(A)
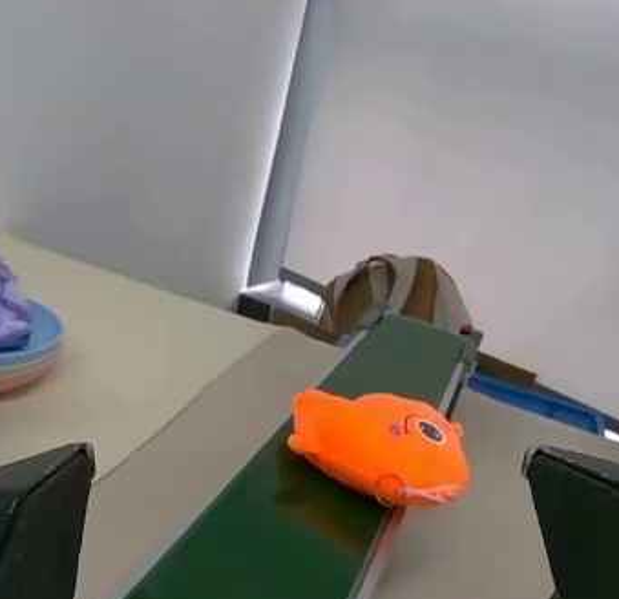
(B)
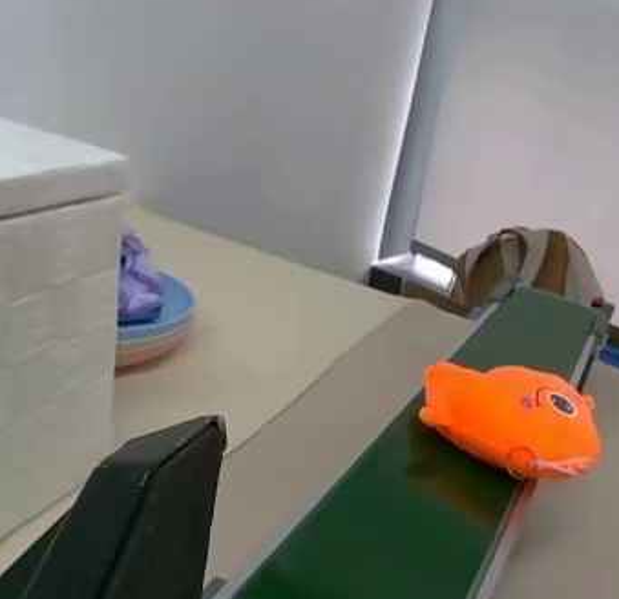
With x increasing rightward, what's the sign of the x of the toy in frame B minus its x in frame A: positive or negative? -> positive
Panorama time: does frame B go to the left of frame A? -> yes
